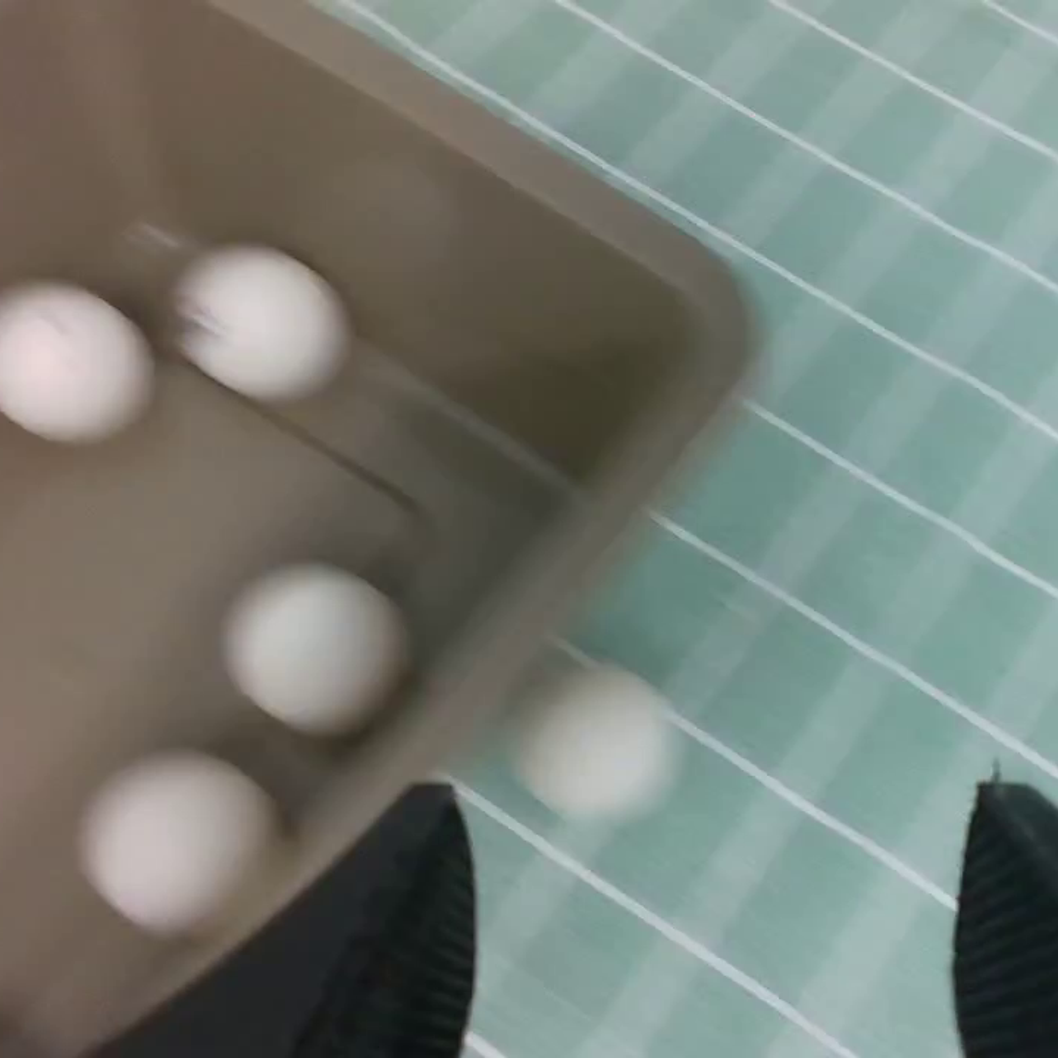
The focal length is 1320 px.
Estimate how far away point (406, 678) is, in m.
0.353
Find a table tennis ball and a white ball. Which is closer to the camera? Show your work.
Table tennis ball: at (178, 820), depth ≈ 29.5 cm
White ball: at (60, 369), depth ≈ 34.3 cm
Compare the depths: 29.5 < 34.3
Closer to the camera: table tennis ball
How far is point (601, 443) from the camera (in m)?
0.365
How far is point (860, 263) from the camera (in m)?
0.429
